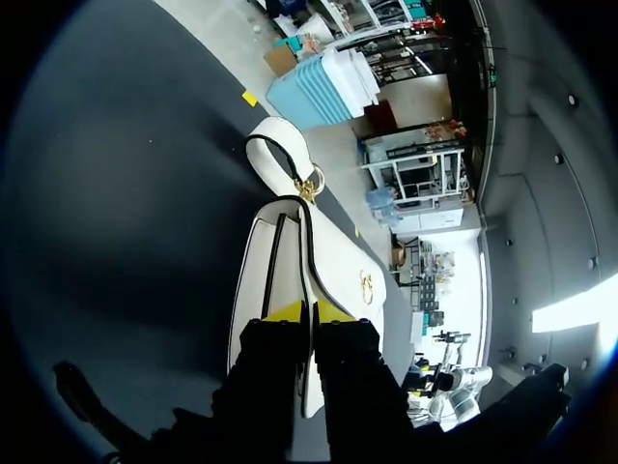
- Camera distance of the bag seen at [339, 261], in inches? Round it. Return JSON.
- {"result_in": 6}
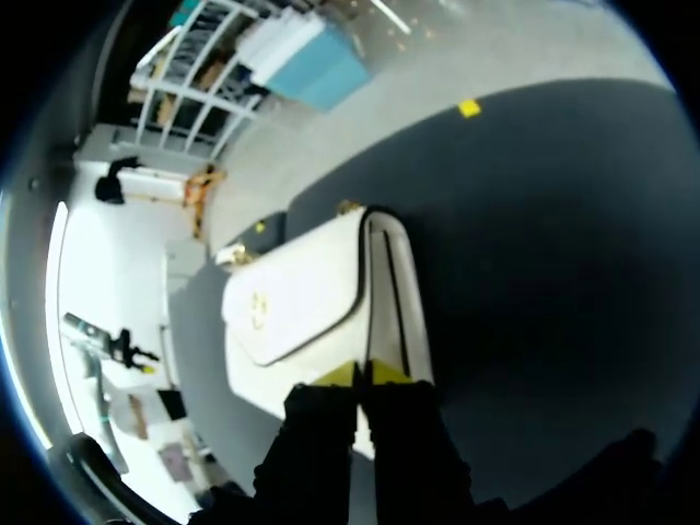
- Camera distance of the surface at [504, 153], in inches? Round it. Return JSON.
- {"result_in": 5}
